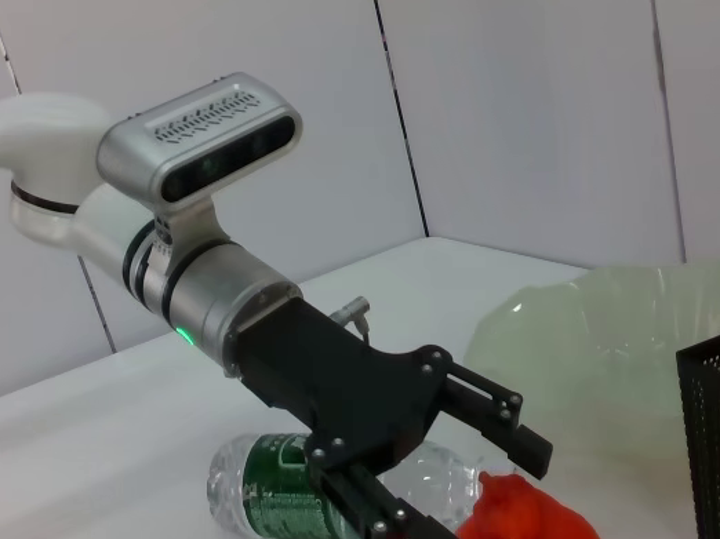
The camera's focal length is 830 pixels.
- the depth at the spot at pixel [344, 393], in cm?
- around 34.6cm
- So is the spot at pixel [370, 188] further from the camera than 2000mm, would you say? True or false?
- false
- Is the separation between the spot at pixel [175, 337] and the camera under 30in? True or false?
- false
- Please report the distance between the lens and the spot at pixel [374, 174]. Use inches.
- around 39.6in
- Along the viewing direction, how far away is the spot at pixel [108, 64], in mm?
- around 861mm
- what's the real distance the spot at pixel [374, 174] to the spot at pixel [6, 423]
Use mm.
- around 490mm
